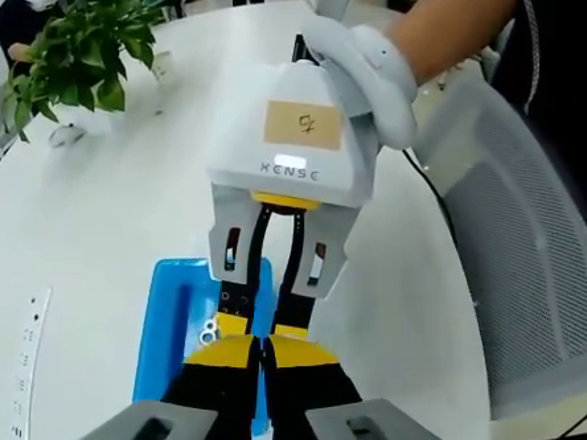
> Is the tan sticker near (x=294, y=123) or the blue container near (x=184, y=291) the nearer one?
The tan sticker
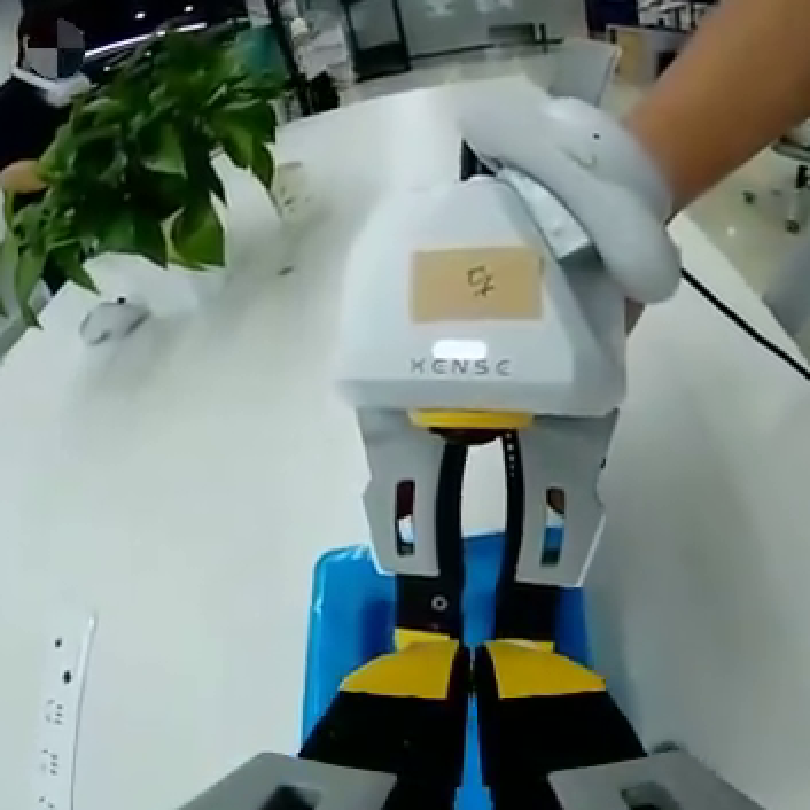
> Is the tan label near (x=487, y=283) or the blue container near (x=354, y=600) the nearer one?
The tan label
